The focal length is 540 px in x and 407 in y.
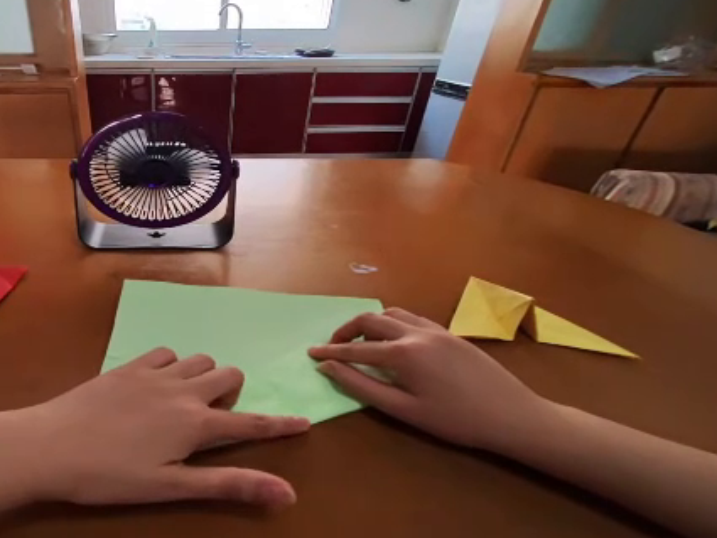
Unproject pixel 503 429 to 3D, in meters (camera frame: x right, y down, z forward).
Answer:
(0.069, 0.113, 0.330)

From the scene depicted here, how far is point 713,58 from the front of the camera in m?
2.47

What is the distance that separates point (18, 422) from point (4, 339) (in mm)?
161

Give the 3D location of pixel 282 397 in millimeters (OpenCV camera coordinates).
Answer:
(-48, 107, 345)

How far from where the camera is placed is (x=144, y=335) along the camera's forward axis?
35.4cm

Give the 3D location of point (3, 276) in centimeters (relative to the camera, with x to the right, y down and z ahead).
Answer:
(-31.0, 1.0, 41.2)

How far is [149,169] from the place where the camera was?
0.49m

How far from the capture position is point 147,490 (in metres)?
0.22

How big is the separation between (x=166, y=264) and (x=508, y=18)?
1965 mm

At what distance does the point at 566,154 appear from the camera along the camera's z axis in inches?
81.48

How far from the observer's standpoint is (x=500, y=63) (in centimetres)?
206.0

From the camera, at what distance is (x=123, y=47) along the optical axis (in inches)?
111.50

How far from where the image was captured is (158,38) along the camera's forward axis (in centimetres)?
293.5

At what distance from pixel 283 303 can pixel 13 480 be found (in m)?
0.27

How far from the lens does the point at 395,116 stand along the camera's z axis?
3.66 m
